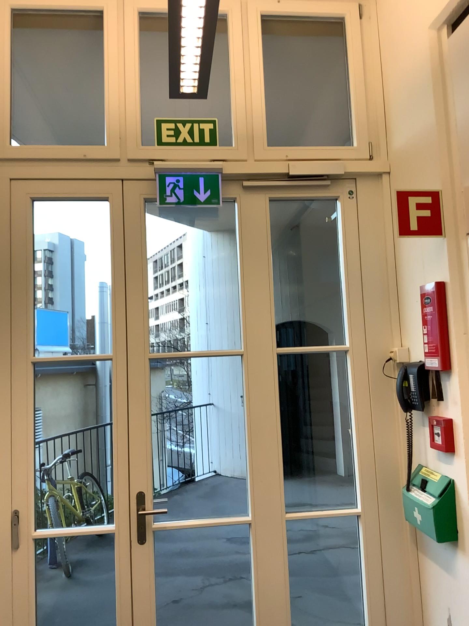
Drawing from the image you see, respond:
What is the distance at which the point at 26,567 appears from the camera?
7.58 feet

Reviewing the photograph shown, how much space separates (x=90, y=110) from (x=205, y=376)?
2484mm

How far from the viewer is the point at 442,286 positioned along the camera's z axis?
6.91 ft

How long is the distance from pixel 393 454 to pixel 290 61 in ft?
8.04

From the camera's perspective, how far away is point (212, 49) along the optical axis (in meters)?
2.59

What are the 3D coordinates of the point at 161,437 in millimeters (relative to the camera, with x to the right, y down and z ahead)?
(-668, 1214, 4816)

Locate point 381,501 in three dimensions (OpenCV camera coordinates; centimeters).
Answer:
(71, 94, 251)

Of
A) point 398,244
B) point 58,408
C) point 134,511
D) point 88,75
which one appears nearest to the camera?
point 134,511

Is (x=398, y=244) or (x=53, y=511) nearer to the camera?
(x=398, y=244)

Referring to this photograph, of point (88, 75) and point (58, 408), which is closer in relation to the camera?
point (88, 75)

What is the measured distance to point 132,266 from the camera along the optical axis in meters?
2.49

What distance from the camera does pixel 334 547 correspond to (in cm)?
438

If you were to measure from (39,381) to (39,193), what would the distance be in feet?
6.47

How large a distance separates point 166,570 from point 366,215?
3.22 meters

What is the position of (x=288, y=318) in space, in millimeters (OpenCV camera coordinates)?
(464, 99, 4418)

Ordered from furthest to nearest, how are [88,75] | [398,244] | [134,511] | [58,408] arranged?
[58,408] > [88,75] > [398,244] > [134,511]

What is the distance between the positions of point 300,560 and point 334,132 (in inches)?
132

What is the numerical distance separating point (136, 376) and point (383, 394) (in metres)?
1.20

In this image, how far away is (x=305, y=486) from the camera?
14.5 ft

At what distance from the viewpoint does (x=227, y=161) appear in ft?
8.34

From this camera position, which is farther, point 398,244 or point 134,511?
point 398,244

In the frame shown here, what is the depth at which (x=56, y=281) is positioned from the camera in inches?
167

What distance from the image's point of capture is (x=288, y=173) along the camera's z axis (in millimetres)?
2594
